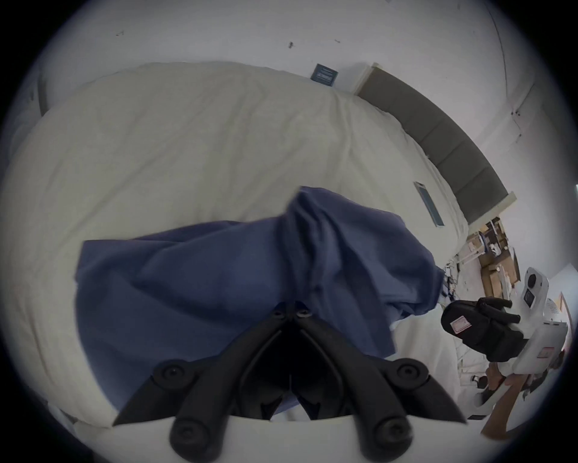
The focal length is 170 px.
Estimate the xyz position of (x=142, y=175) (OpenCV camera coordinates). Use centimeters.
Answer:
(-16.9, -6.5, 14.2)

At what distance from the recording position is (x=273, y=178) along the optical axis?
21.1cm

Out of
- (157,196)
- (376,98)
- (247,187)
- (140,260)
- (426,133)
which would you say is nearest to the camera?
(140,260)

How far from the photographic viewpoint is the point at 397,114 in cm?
71.3

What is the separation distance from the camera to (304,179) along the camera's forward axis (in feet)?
0.763

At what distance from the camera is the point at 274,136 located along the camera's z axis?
0.834 feet

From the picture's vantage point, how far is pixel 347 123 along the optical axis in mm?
418

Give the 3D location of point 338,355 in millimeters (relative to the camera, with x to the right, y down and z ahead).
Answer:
(19, 49, 55)

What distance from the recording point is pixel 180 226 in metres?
0.139

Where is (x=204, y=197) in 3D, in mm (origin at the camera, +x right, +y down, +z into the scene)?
(-88, -36, 162)

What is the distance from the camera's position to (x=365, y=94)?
2.788 feet

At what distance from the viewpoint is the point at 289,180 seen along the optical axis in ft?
0.721

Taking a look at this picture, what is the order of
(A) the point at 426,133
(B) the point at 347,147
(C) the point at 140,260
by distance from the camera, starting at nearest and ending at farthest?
(C) the point at 140,260 < (B) the point at 347,147 < (A) the point at 426,133

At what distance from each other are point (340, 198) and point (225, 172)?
0.137 metres

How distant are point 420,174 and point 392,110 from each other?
56.6 centimetres

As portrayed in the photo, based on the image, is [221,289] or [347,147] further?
[347,147]

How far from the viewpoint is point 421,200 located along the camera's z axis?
16.11 inches

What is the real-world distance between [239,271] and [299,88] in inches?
25.77

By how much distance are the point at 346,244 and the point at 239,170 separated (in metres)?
0.150

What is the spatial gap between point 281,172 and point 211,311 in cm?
18.3

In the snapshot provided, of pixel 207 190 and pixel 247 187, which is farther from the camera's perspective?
pixel 247 187

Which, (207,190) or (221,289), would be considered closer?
(221,289)
